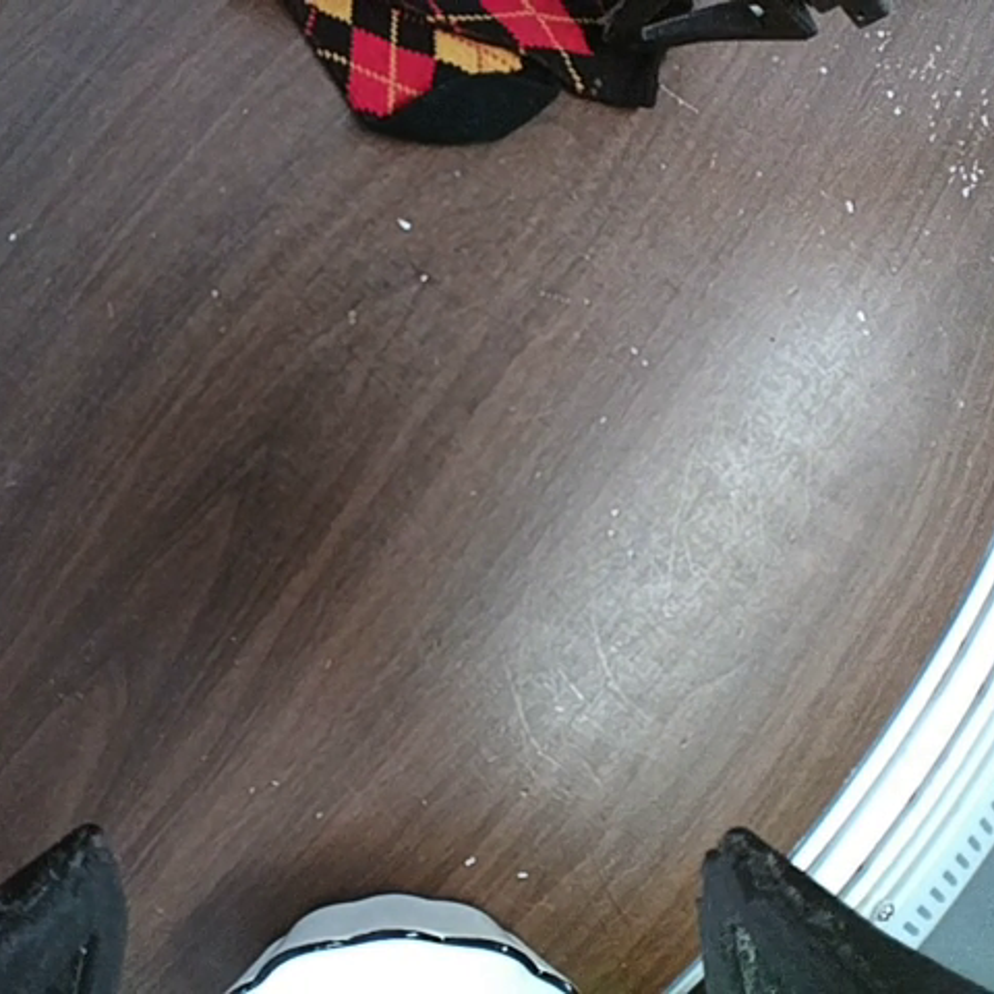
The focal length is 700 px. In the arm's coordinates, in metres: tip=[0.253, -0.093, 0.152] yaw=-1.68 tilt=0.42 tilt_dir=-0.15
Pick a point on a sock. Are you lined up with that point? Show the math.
Sock: at (417, 81)
Going straight down, the gripper lands at: (405, 667)
Gap right in the picture ~ 0.005 m
Gap up in the picture ~ 0.215 m
Picture right, in the arm's axes = (cos(yaw), sin(yaw)) = (cos(-1.68), sin(-1.68)) = (-0.109, -0.994)
Picture up, in the arm's axes = (-sin(yaw), cos(yaw)) = (0.994, -0.109)
Move = gap right * picture right + gap up * picture up = 0.005 * (-0.109, -0.994) + 0.215 * (0.994, -0.109) = (0.213, -0.028) m
New position = tip + move = (0.253, -0.093) + (0.213, -0.028) = (0.466, -0.121) m
Distance to move = sqrt(0.213**2 + (-0.028)**2) = 0.215 m
Lined up (within 0.02 m)? 0.215 >= 0.02, so no
